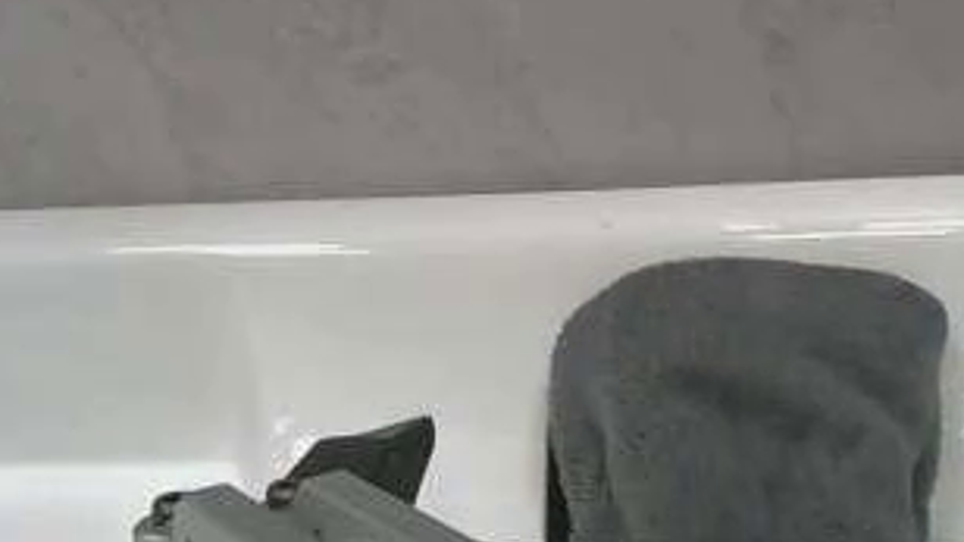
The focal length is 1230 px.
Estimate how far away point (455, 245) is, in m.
0.317
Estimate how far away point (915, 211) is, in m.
0.318
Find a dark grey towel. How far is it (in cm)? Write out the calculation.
Pixel: (743, 402)
Edge pixels: (552, 404), (937, 404)
Span in the image = 937 - 552 = 385 px
Actual span ≈ 8.6 cm
Distance = focal length · actual span / span in the image = 1230 · 8.6 / 385 = 27.5 cm
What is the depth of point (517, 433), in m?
0.305
